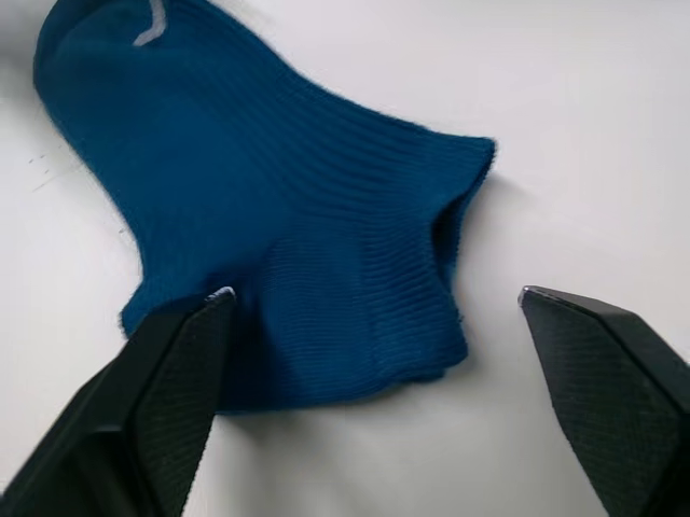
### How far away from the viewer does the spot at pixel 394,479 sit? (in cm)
Maybe 8.8 centimetres.

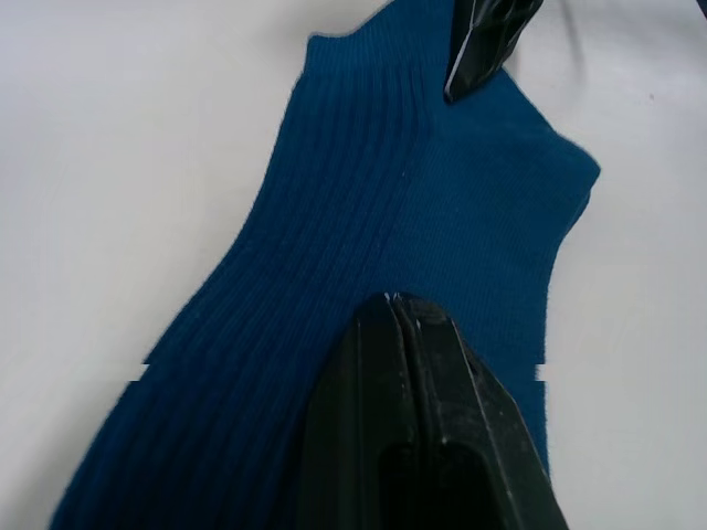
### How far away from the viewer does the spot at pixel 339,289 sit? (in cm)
Maybe 9.9 centimetres.

